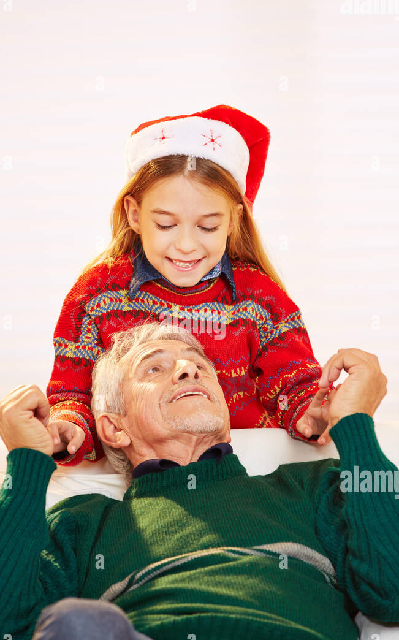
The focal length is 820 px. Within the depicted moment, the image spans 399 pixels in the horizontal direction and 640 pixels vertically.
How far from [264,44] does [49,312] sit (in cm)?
140

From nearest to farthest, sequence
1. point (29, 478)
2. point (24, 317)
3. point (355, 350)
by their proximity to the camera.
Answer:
point (29, 478), point (355, 350), point (24, 317)

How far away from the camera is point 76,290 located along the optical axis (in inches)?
79.4

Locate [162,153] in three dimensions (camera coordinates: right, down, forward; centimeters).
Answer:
(-9, -40, 199)

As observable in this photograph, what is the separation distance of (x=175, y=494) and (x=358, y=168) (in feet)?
7.39

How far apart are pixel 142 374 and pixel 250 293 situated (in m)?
0.50

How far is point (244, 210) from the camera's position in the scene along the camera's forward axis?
6.93 feet

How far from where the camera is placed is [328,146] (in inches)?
133

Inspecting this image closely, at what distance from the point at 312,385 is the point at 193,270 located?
0.39 metres

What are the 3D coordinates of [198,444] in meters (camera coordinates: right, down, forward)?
(0.00, 0.24, 1.56)

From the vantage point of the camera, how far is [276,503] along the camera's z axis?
1410mm

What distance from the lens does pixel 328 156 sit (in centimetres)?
338

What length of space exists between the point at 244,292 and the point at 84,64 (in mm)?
1727

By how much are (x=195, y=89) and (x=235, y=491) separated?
2292 mm

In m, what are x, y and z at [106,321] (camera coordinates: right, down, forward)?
(-0.22, 0.00, 1.95)

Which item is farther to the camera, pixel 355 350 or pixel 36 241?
pixel 36 241

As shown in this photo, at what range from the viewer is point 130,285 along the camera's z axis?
6.56 feet

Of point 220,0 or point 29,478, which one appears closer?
point 29,478

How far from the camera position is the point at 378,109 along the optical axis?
3.40 m

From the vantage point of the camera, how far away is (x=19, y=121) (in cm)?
335

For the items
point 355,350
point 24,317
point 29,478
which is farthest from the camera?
point 24,317

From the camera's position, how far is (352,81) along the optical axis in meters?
3.42

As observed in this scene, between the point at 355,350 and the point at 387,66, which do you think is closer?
the point at 355,350
